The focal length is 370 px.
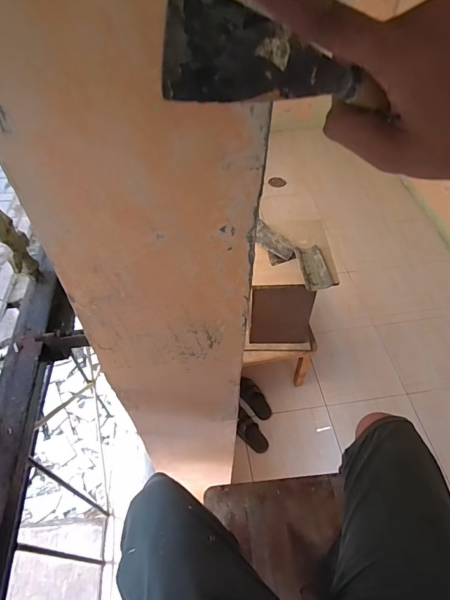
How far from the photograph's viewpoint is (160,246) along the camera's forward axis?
0.33m

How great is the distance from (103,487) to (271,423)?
2.597ft

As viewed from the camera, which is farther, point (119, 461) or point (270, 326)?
point (119, 461)

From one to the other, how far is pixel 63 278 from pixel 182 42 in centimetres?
23.0

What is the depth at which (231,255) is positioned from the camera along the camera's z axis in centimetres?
35.5

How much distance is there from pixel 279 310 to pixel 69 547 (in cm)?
120.0

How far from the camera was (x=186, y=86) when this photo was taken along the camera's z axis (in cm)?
17.1

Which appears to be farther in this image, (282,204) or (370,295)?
(282,204)

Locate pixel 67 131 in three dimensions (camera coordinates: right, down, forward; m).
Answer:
(-0.100, -0.108, 0.238)

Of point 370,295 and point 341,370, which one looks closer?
point 341,370

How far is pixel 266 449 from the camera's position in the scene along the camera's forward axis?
159.7 cm

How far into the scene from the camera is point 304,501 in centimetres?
81.8

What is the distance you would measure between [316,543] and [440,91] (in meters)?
0.84

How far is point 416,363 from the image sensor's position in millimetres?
1835

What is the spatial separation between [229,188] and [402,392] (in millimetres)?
1763

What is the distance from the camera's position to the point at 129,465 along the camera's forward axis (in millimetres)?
1723

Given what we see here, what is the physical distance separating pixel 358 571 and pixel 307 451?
1.13 metres

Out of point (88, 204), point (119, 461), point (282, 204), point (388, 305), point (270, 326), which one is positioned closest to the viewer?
point (88, 204)

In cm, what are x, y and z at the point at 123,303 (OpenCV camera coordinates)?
(-10.3, 0.4, 38.0)

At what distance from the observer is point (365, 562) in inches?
20.63

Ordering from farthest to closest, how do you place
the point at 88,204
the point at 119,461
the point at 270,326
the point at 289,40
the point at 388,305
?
the point at 388,305
the point at 119,461
the point at 270,326
the point at 88,204
the point at 289,40

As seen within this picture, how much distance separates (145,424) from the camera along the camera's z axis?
0.64 meters

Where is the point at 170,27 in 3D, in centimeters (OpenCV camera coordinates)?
(-2.3, -11.6, 15.9)
